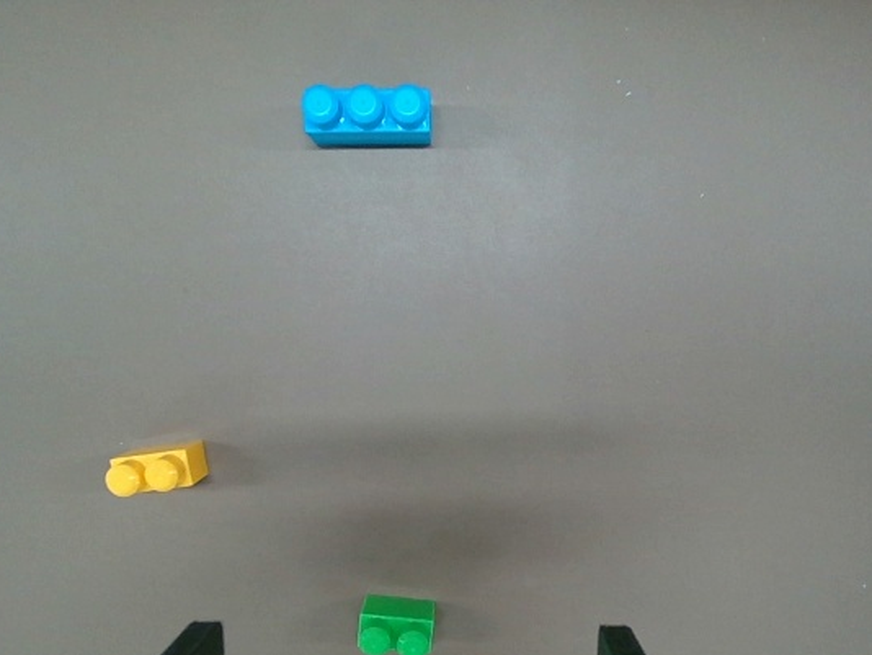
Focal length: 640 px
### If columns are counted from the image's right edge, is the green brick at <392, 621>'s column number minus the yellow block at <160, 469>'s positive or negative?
negative

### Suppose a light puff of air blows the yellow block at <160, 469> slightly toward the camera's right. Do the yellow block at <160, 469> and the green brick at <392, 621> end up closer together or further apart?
closer together

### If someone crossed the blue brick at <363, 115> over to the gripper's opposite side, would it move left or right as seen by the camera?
right

